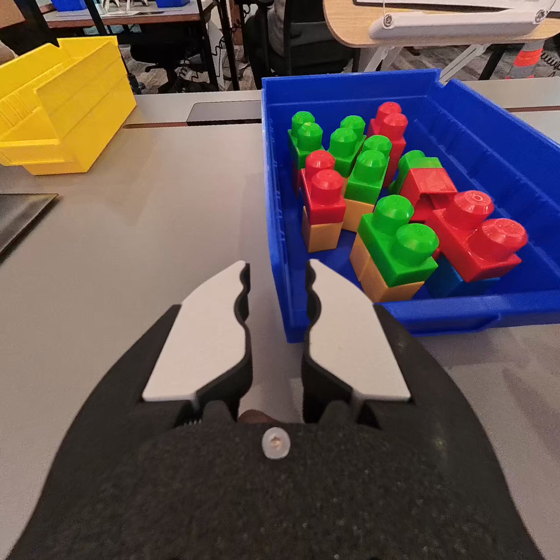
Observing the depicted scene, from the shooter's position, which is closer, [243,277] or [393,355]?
[393,355]

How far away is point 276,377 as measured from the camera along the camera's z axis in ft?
0.593

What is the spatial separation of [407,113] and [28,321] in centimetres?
47.5

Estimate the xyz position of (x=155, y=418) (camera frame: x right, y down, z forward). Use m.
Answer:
(-0.030, 0.034, 0.057)

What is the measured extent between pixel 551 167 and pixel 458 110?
123 mm

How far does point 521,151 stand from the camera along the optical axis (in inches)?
7.61

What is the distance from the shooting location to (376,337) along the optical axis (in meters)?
0.079

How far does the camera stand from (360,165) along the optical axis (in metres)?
0.213

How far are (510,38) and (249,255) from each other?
1.499ft

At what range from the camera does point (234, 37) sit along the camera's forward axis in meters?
3.341

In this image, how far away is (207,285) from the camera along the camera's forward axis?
0.104 m

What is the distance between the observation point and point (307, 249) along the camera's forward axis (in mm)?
246

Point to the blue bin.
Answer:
(283, 211)

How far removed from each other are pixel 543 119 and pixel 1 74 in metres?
0.860

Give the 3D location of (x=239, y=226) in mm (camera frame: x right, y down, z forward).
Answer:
(-48, -64, 280)

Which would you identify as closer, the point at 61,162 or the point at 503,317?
the point at 503,317

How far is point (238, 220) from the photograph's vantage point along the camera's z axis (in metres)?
0.286

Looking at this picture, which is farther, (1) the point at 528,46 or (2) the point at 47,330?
(1) the point at 528,46
